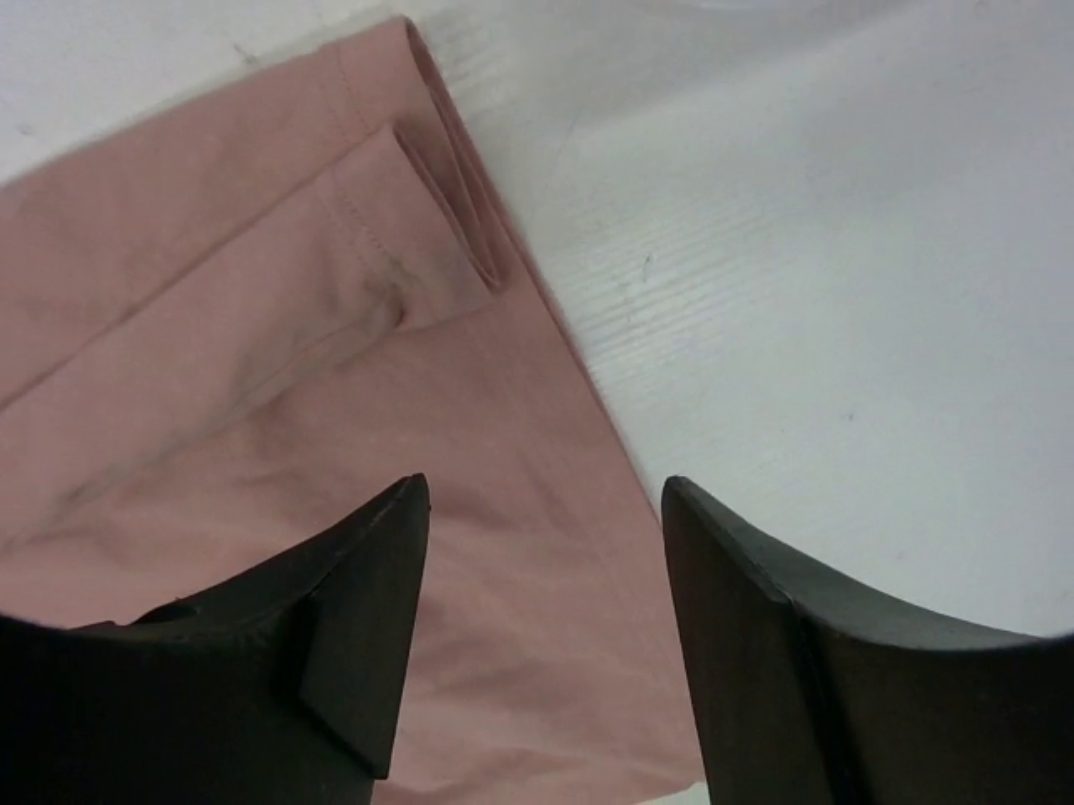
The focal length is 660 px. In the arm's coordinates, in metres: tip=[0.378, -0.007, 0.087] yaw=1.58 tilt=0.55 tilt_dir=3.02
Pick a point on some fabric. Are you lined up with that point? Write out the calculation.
Fabric: at (277, 311)
Spot straight below the gripper: (527, 390)
Gap right in the image ≈ -0.077 m
Gap up in the image ≈ 0.029 m
Image right, in the arm's axes = (cos(yaw), sin(yaw)) = (cos(1.58), sin(1.58)) = (-0.009, 1.000)
Image up, in the arm's axes = (-sin(yaw), cos(yaw)) = (-1.000, -0.009)
Move = gap right × image right + gap up × image up = -0.077 × (-0.009, 1.000) + 0.029 × (-1.000, -0.009) = (-0.028, -0.077) m
Goal = tip + move = (0.378, -0.007) + (-0.028, -0.077) = (0.350, -0.084) m
Distance to move = √((-0.028)² + (-0.077)²) = 0.082 m
Lined up (within 0.02 m)? 0.082 ≥ 0.02, so no
